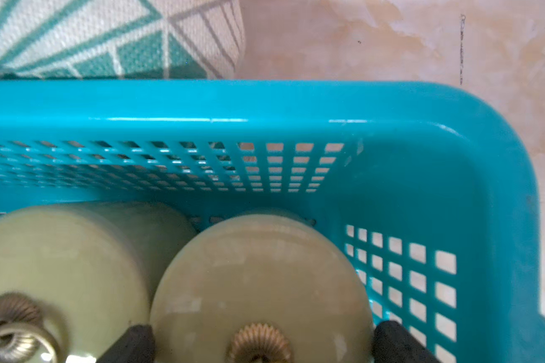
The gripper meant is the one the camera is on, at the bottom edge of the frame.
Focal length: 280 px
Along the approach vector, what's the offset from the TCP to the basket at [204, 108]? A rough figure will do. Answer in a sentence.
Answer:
The basket lies ahead of the gripper tips, along the gripper axis, by 0.02 metres.
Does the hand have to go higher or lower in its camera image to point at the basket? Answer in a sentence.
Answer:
In the wrist camera image, pointing straight at the basket requires the gripper to move up.
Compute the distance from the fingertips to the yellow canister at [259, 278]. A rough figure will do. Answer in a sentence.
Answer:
The separation between the fingertips and the yellow canister measures 0.02 metres.
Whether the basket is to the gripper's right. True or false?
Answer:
false
